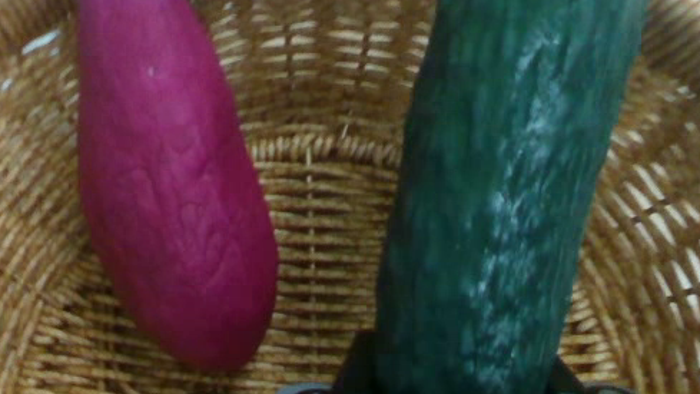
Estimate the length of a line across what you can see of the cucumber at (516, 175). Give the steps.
Actual size: about 3.1 cm
Endpoints: (404, 148), (593, 194)
Size in the image = sqrt((593 - 404)^2 + (194 - 148)^2) = 195 px
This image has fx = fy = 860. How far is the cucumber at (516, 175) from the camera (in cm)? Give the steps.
Depth = focal length * actual size / size in the image = 860 * 3.1 / 195 = 13.7 cm
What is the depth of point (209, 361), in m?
0.228
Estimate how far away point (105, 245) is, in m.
0.223
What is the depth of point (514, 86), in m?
0.130
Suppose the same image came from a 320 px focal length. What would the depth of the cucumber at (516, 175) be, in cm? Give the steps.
Depth = focal length * actual size / size in the image = 320 * 3.1 / 195 = 5.1 cm
